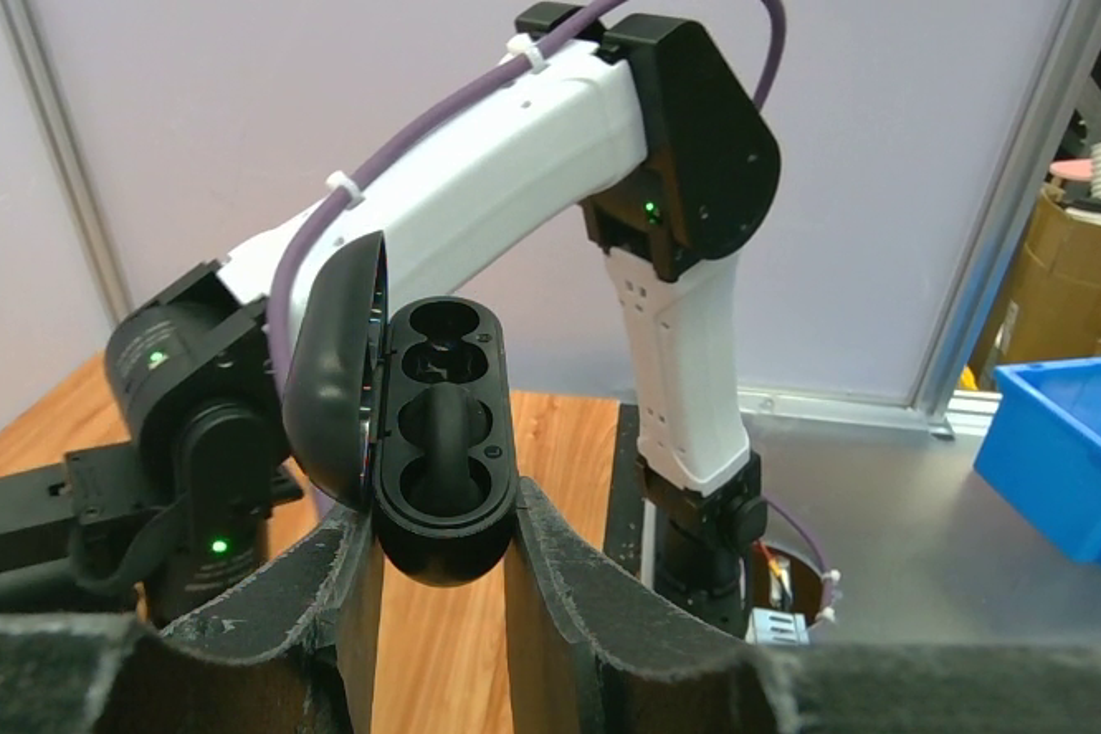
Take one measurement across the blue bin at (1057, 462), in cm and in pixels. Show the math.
True span ≈ 16.5 cm
Edges: (1058, 362), (1058, 546)
Span in the image = 546 - 362 = 184 px
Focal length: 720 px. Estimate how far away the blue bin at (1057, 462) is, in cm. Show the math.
Distance from the camera = focal length * true span / span in the image = 720 * 16.5 / 184 = 64.6 cm
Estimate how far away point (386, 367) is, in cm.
13.3
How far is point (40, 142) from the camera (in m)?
0.85
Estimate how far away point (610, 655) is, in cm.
6.5
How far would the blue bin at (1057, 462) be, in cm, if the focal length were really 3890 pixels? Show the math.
Distance from the camera = focal length * true span / span in the image = 3890 * 16.5 / 184 = 348.8 cm
